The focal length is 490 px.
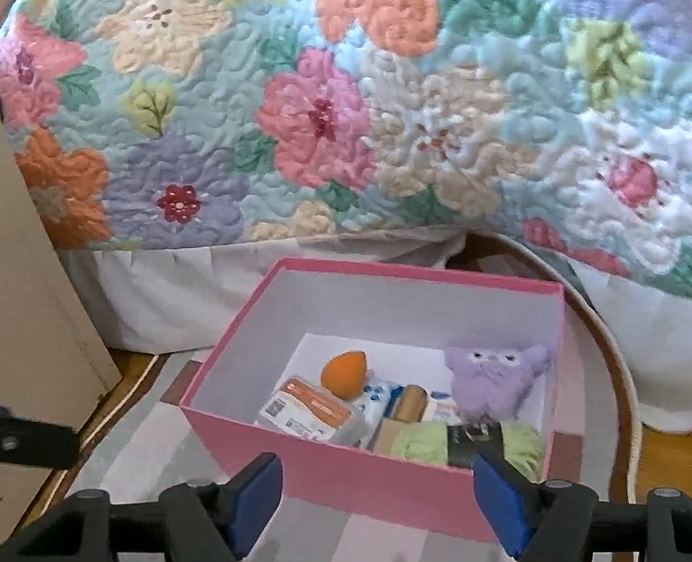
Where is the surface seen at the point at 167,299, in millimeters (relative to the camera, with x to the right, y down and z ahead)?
(-213, 18, 569)

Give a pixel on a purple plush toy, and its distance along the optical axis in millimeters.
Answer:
[492, 379], 411 millimeters

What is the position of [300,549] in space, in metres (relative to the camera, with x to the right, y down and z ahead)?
(-0.040, 0.219, 0.366)

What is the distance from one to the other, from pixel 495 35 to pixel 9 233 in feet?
1.51

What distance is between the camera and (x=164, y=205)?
0.53 metres

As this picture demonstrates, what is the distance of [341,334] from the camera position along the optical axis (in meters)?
0.56

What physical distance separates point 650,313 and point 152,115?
50.7 centimetres

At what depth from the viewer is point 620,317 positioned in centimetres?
38.3

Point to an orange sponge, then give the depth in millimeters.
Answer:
[346, 373], 453 millimeters

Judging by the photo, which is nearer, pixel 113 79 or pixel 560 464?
pixel 560 464

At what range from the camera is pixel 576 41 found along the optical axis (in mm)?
283

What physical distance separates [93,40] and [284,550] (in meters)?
0.55

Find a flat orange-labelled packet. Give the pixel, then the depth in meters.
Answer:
[309, 413], 0.420 meters

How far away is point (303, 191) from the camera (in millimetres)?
532

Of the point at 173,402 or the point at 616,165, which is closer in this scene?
the point at 616,165

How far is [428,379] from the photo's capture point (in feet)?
1.60

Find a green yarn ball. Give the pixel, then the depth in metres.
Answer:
[429,446], 0.351 metres

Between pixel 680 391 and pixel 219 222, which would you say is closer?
pixel 680 391

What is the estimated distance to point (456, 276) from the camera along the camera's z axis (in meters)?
0.45

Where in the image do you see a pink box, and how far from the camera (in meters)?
[356, 486], 0.349 meters

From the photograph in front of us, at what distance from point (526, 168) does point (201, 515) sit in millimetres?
350

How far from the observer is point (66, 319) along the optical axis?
19.32 inches
